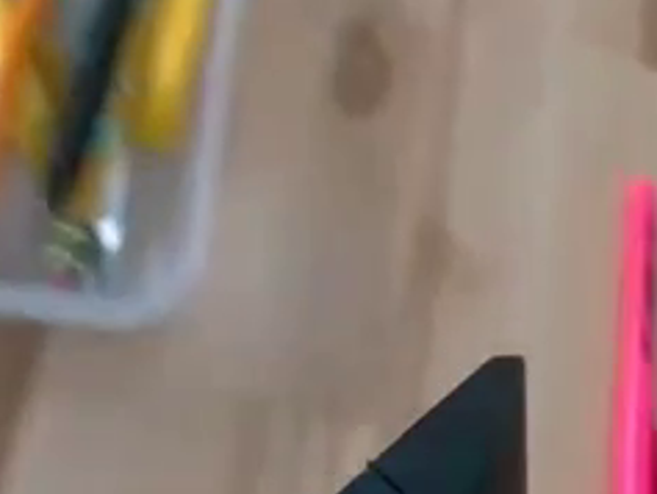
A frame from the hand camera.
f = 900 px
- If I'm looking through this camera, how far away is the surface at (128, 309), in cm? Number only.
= 25.0
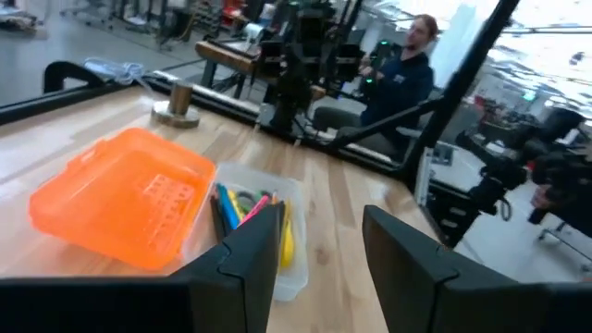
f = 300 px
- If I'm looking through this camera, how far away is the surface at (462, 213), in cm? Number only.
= 84.5
